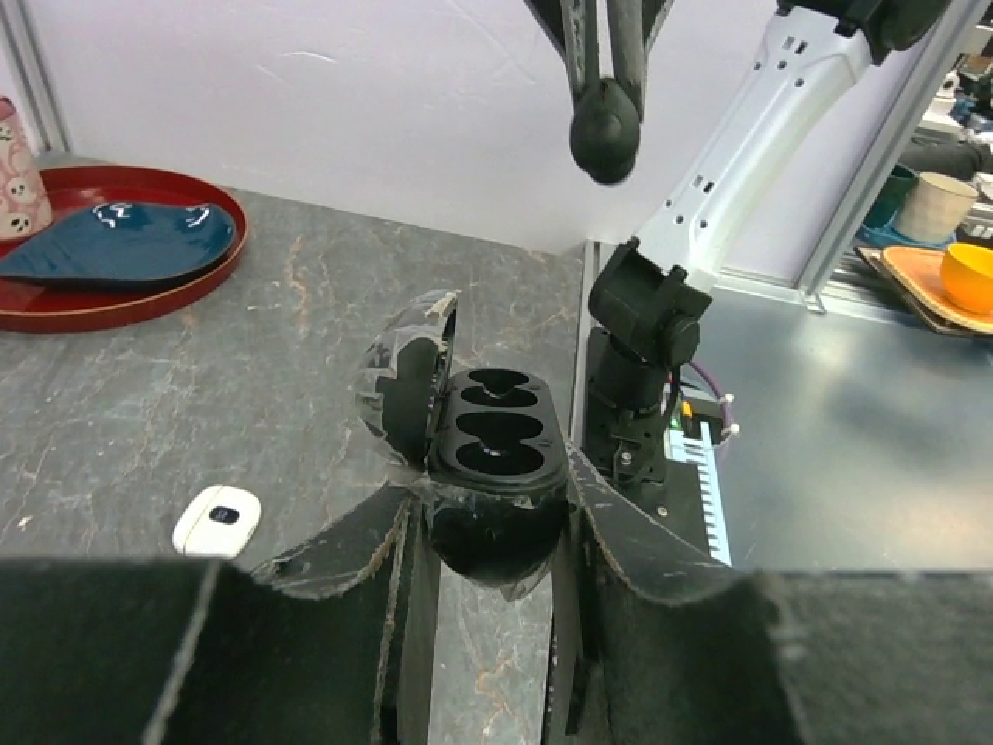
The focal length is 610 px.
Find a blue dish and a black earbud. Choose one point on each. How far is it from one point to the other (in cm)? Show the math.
Blue dish: at (118, 244), depth ≈ 59.9 cm
Black earbud: at (605, 132), depth ≈ 13.2 cm
Gap across the image ≈ 41.4 cm
Depth gap = 59.9 - 13.2 = 46.7 cm
Distance = √(gap across the image² + depth gap²) = √(41.4² + 46.7²) = 62.4 cm
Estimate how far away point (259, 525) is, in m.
0.42
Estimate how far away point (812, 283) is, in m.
0.78
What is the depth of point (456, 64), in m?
0.69
